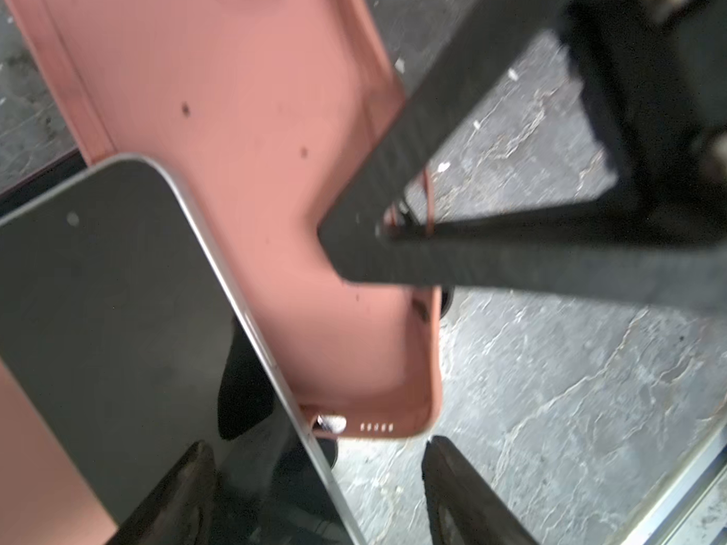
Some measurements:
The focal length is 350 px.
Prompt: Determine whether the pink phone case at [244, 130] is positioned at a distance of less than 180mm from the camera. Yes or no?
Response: yes

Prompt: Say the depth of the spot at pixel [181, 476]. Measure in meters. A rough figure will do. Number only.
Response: 0.08

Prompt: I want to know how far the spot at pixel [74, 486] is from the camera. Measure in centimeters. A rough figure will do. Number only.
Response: 11

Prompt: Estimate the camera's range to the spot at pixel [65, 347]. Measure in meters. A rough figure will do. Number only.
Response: 0.09

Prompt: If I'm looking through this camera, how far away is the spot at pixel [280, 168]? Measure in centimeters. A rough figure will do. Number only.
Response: 8

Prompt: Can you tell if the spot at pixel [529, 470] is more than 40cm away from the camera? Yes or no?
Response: no

